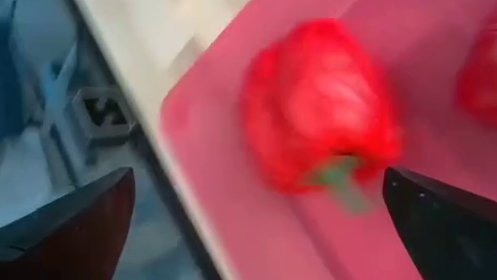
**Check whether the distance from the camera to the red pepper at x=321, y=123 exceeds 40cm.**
no

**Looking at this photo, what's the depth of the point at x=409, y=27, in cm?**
18.4cm

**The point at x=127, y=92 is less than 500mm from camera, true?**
yes

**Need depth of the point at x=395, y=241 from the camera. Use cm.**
19.4cm

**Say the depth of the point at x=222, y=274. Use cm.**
27.2cm

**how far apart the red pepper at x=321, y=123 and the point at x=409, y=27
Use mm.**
83mm

